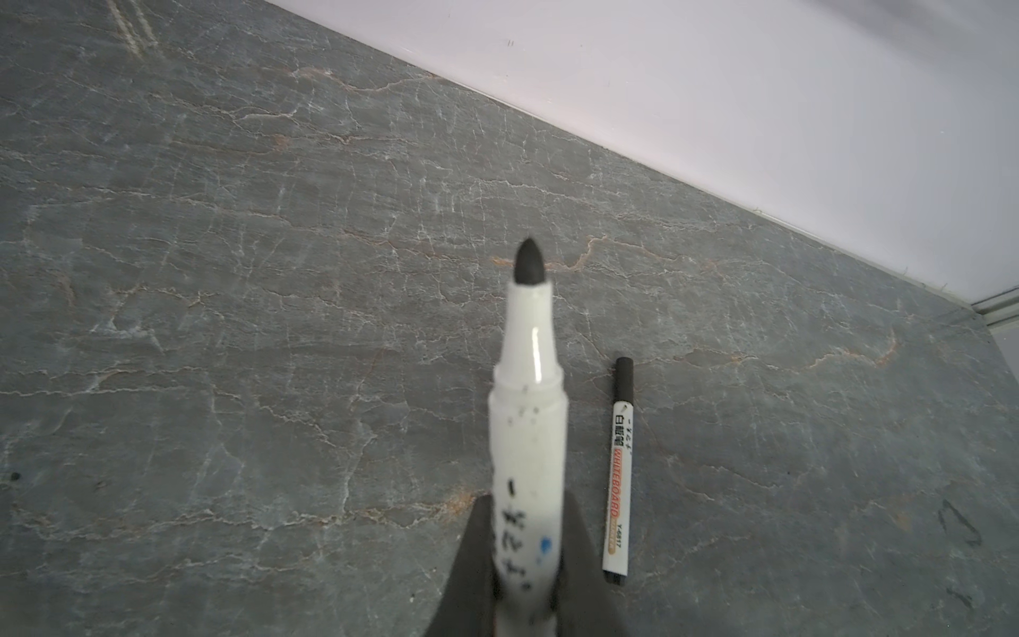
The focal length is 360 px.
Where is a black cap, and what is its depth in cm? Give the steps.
Pixel: (624, 363)
Endpoints: (624, 356), (624, 401)
Size in the image = 401 - 356 = 45 px
Actual size ≈ 3.2 cm
Distance from the camera = focal length · actual size / size in the image = 360 · 3.2 / 45 = 25.6 cm
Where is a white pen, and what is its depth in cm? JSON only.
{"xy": [528, 396], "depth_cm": 5.6}
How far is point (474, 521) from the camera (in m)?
0.071
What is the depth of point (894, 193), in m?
0.423
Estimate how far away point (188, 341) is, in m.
0.204
